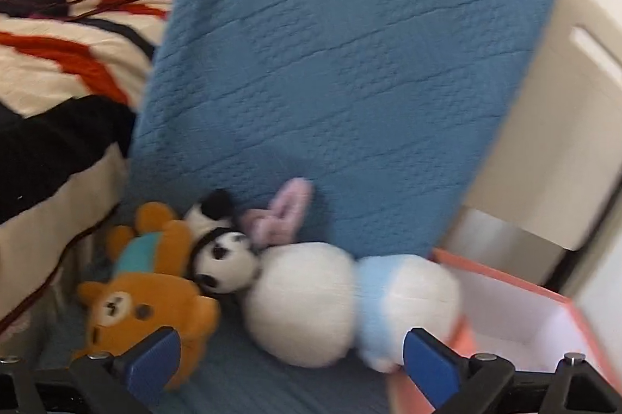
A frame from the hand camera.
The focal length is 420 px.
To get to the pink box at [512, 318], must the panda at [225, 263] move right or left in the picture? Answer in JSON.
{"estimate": "right"}
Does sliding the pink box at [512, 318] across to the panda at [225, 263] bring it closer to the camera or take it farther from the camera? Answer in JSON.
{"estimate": "closer"}
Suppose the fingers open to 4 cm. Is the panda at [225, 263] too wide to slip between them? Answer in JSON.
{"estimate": true}
